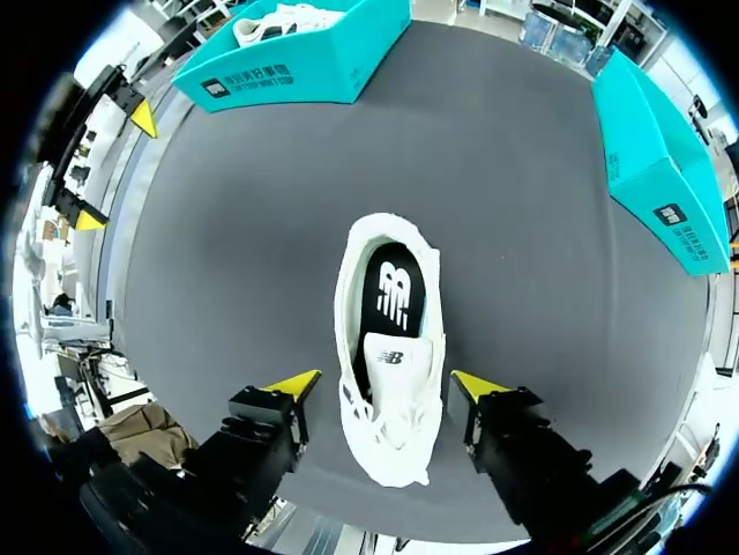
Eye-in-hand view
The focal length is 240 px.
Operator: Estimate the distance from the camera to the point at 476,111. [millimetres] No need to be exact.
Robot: About 255 mm
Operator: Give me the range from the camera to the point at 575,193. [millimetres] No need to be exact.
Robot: About 239 mm
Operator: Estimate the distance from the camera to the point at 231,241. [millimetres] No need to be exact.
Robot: About 288 mm
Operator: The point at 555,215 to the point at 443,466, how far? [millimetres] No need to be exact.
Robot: About 355 mm
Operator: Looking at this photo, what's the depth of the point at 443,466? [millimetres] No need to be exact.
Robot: About 250 mm
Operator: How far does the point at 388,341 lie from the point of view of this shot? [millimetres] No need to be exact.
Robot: About 177 mm
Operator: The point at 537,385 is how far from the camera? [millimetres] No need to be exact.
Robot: About 241 mm
